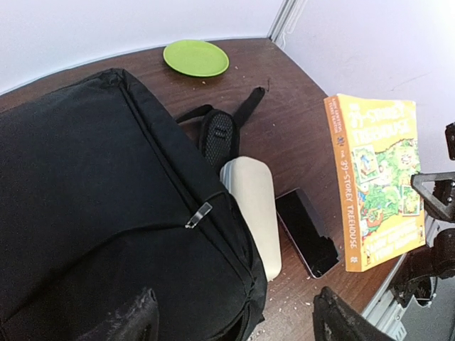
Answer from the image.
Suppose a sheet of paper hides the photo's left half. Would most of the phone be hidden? no
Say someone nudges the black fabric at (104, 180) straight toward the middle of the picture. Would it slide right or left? right
